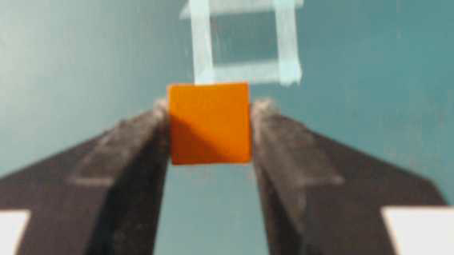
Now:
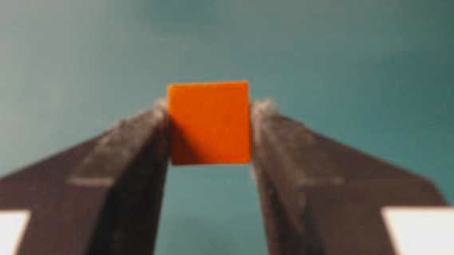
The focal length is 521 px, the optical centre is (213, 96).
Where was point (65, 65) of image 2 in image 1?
out of view
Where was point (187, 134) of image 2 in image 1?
moved
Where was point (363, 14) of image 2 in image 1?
out of view
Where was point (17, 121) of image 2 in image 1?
out of view
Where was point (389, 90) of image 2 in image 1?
out of view
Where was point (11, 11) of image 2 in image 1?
out of view
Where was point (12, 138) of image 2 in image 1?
out of view
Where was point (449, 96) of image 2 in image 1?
out of view
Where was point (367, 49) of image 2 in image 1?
out of view
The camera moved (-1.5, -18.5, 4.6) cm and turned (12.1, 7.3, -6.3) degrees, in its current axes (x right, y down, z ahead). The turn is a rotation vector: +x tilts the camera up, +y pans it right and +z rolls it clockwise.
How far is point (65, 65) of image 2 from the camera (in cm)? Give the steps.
Match in image 1: out of view, so can't triangulate
Depth ~ 36.1 cm
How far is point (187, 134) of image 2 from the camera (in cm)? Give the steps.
Match in image 1: it moved, so can't triangulate
Depth ~ 15.5 cm
